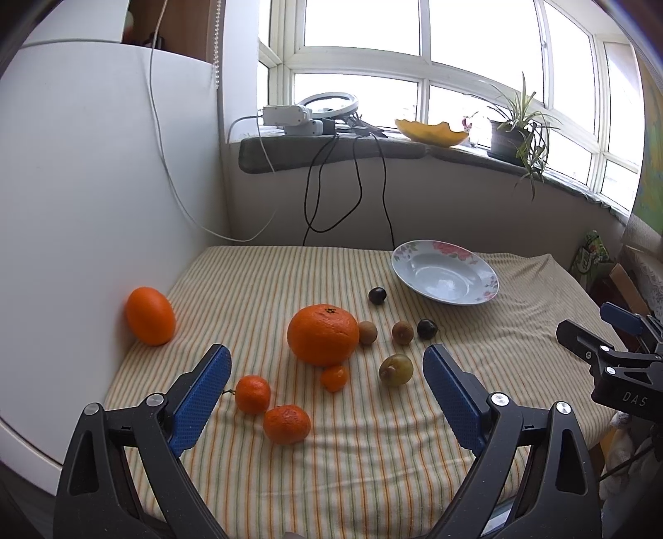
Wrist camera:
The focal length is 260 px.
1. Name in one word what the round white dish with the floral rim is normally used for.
Eating
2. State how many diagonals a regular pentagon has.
A regular pentagon has five diagonals.
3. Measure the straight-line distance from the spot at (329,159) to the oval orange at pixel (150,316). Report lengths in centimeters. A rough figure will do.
Roughly 45 cm
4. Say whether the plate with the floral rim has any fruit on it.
No, it's empty.
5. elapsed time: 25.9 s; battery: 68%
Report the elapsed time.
25.9 s
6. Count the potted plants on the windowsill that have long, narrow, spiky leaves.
There is one such potted plant.
